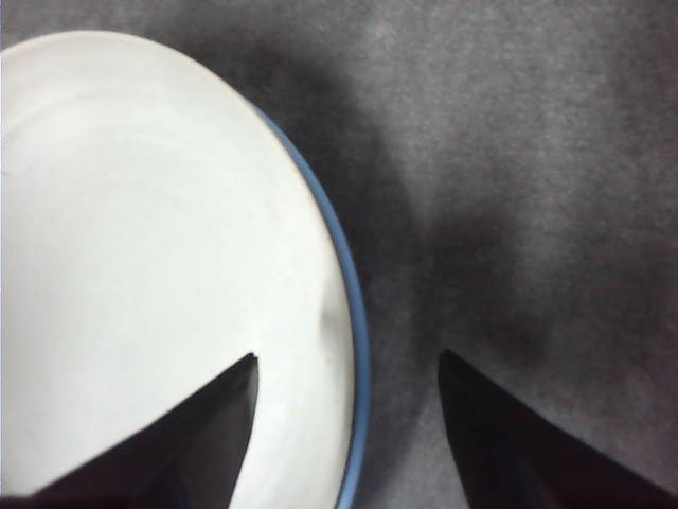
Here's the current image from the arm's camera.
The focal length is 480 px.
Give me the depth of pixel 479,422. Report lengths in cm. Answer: 9.3
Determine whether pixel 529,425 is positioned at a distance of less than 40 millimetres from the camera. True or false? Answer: False.
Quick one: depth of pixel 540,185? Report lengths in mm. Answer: 134
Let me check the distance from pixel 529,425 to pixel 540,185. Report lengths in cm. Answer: 7.3
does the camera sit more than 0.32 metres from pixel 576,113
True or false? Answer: False.
